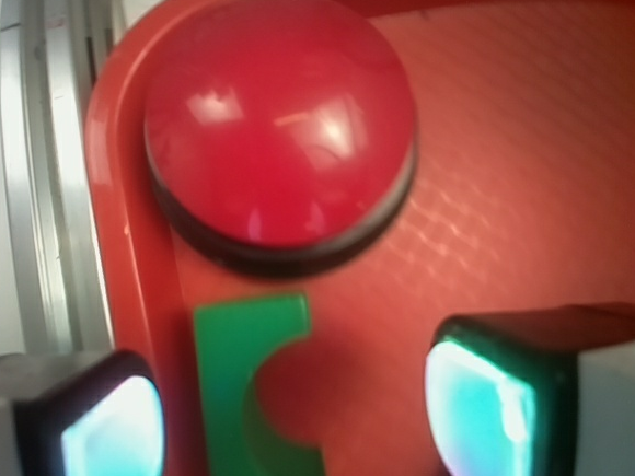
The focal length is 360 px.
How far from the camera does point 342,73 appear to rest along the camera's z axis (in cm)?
9.2

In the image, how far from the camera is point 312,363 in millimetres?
112

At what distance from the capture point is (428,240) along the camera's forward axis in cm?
12.1

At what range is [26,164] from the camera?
4.10 inches

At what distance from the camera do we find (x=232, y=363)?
8.7 cm

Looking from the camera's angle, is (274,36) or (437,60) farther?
(437,60)

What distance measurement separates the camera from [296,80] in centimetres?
9.0

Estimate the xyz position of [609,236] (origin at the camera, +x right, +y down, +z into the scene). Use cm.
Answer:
(10.7, 0.0, 12.9)

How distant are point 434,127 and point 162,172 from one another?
0.298ft

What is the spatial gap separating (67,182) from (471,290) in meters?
0.133

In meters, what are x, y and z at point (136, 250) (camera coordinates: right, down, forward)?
(-0.053, 0.003, 0.102)

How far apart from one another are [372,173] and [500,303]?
0.067 metres

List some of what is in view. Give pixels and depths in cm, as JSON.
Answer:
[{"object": "red button", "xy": [281, 124], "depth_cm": 8.8}, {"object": "small dark green arch-shaped block", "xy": [244, 402], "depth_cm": 8.8}]

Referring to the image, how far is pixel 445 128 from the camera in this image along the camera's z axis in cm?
12.7

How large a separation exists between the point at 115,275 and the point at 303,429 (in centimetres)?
7.3

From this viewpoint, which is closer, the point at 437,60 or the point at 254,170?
the point at 254,170

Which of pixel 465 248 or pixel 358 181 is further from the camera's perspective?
pixel 465 248

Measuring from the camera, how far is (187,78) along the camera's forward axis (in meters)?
0.089
